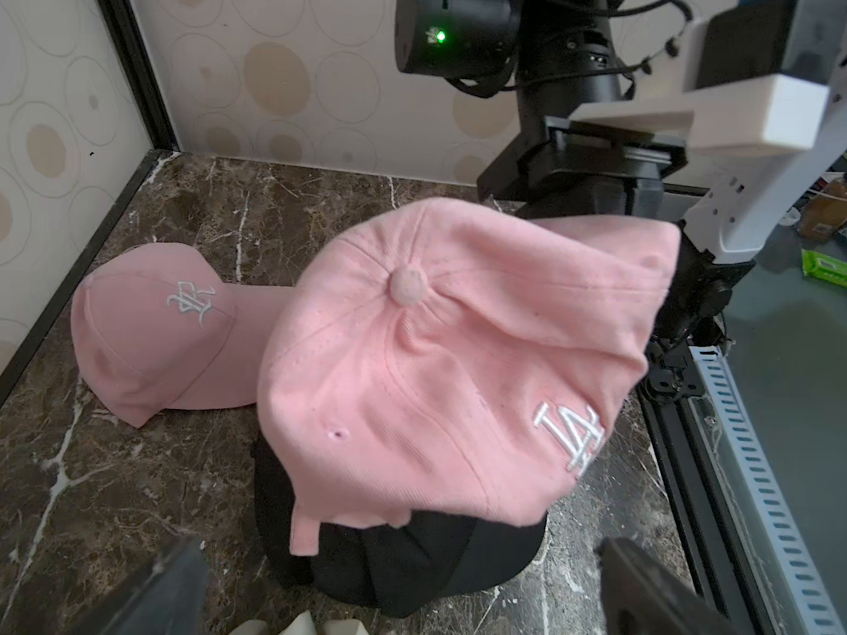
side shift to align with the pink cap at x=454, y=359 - right by 2.1 centimetres
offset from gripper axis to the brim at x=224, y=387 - left by 18.6 centimetres, down by 17.1 centimetres
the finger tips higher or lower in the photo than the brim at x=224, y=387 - lower
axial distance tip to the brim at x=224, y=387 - 30.5 centimetres
